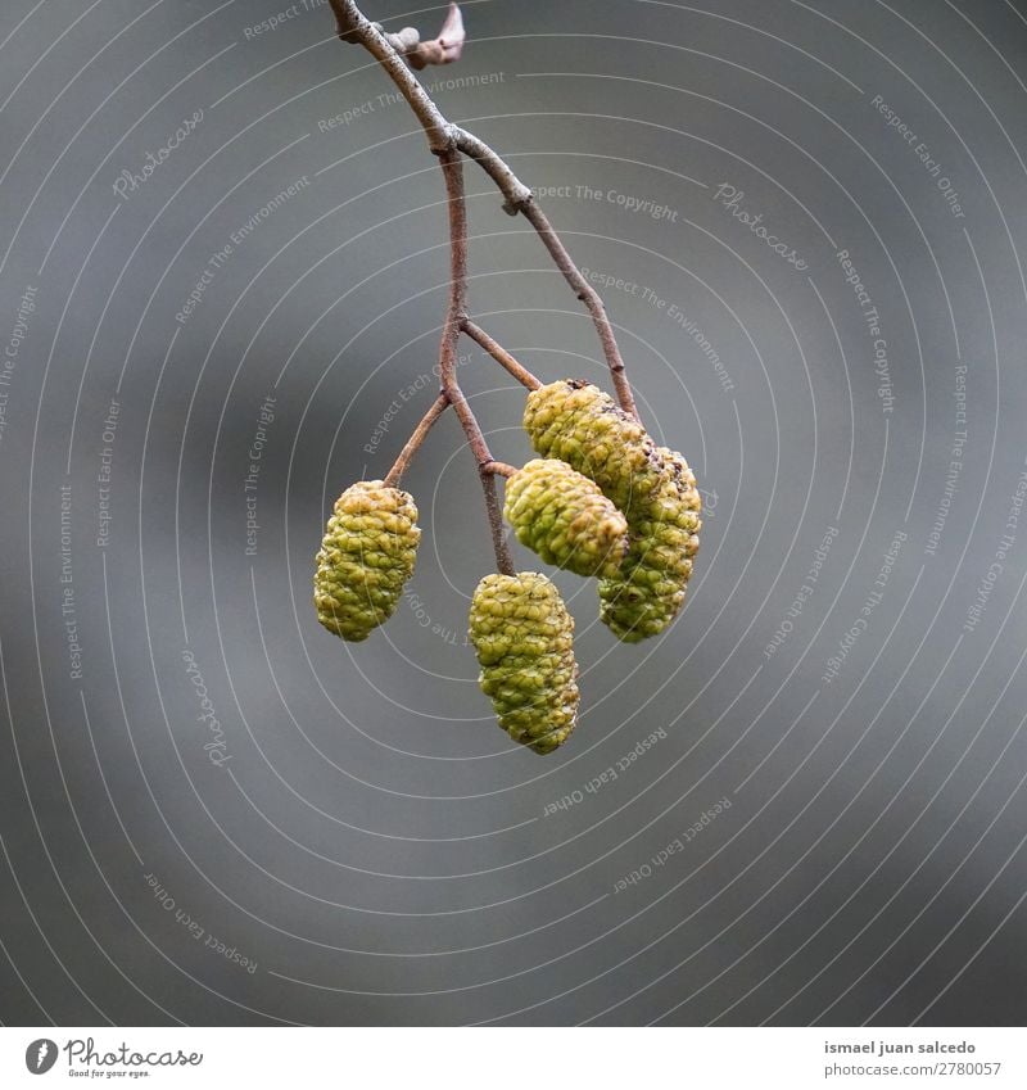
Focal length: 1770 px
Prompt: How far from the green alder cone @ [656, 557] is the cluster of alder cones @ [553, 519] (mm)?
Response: 16 millimetres

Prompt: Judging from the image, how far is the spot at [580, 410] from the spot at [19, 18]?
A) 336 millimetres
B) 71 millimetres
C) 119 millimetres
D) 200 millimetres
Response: C

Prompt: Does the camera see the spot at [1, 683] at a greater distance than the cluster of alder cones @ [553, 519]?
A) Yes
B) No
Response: A

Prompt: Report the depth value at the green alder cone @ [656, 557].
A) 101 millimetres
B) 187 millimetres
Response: B

